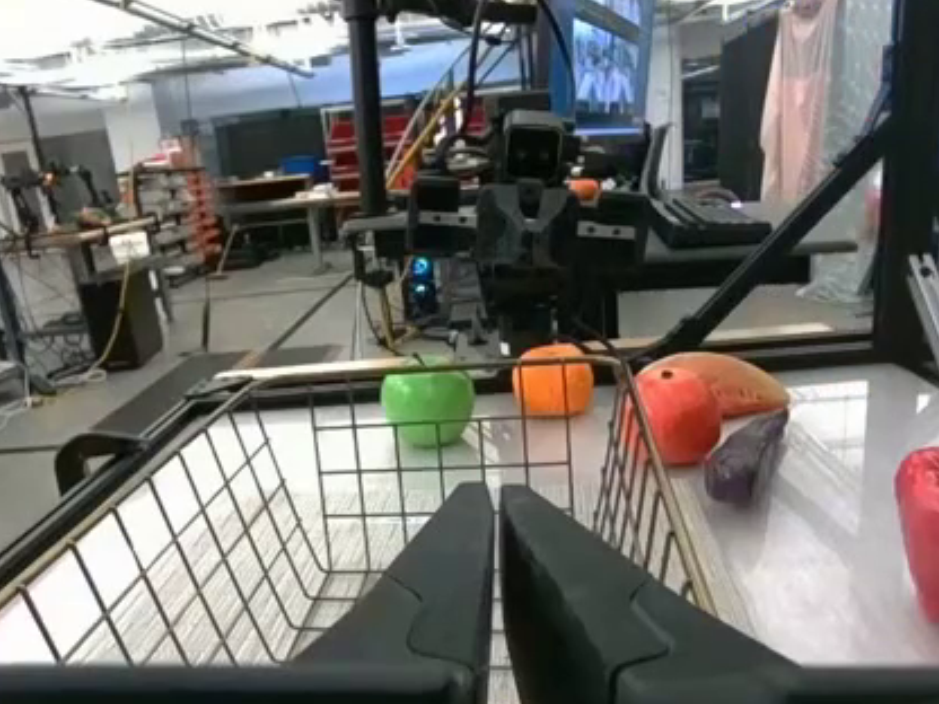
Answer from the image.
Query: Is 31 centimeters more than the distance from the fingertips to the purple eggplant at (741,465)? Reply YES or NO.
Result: NO
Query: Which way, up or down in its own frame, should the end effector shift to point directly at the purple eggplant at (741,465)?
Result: down
